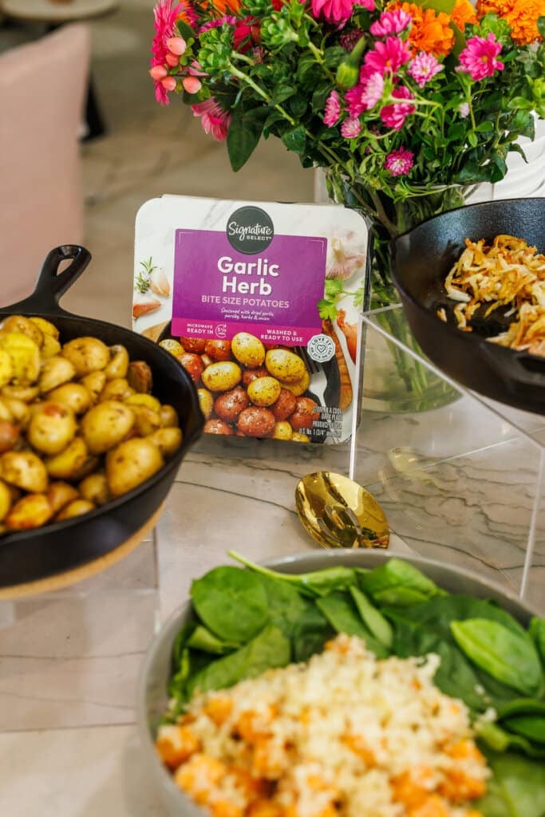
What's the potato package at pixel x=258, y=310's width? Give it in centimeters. ~17.9 centimeters
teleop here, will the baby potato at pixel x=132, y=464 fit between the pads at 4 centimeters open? Yes
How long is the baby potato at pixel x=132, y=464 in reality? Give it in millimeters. ~38 millimeters
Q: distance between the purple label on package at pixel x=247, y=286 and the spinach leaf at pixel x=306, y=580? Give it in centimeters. ~30.9 centimeters
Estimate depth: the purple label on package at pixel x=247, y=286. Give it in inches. ~42.4 inches
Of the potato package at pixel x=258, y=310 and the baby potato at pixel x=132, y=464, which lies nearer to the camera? The baby potato
